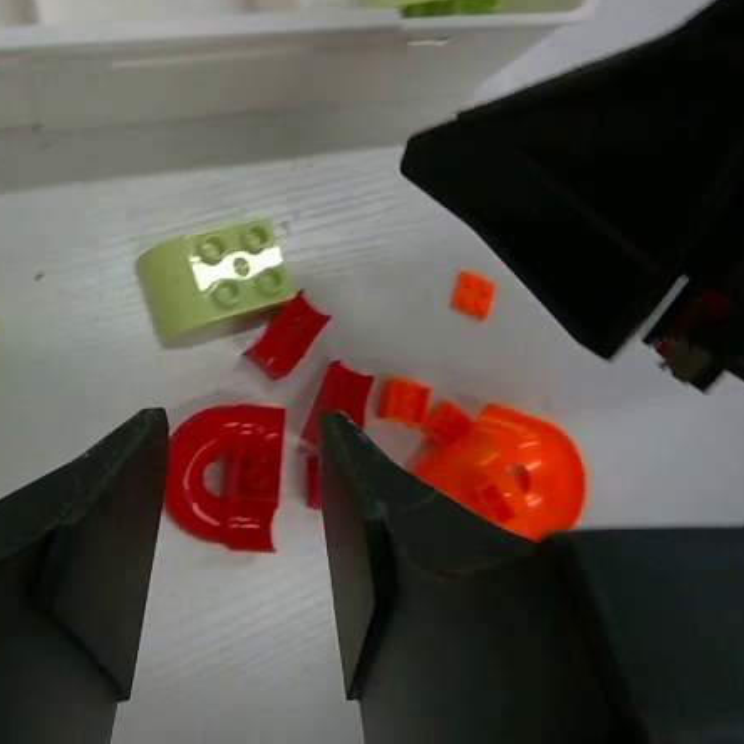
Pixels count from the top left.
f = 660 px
(1) Claim one: the red arch sits left of the orange dome. Claim two: the red arch sits right of the orange dome. Which claim is false, the first claim or the second claim?
Solution: The second claim.
(2) Going by the picture, should the red arch be shifted right or left to make it less off-centre?
Solution: Right.
